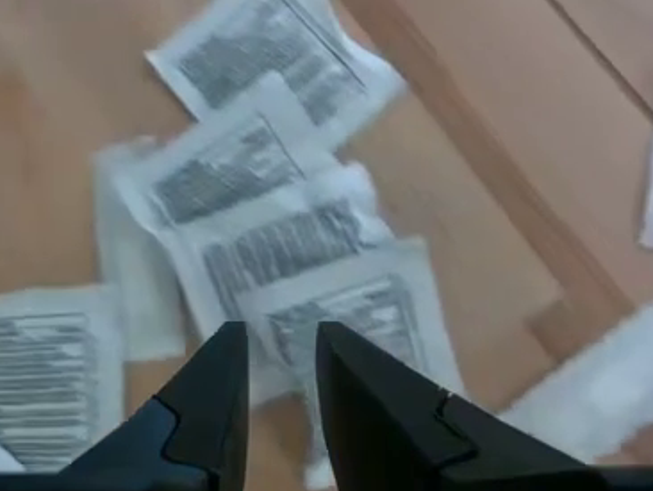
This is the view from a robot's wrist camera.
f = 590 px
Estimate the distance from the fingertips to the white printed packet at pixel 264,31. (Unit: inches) 3.8 in away.
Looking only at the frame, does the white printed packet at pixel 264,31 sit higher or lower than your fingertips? In the frame, the white printed packet at pixel 264,31 appears higher than the fingertips.
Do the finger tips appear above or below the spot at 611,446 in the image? In the image, the finger tips are above the spot at 611,446.
